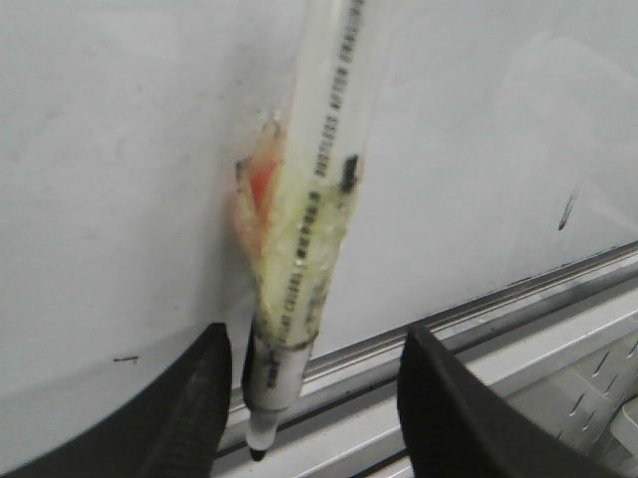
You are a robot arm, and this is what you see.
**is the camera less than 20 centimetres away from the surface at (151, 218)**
Yes.

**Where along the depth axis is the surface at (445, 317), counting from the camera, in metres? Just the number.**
0.183

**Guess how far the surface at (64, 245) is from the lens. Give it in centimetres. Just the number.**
9.7

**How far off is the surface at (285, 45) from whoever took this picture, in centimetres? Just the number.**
9.8

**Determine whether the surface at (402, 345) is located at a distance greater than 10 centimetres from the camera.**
Yes.

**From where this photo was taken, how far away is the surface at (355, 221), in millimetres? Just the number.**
134

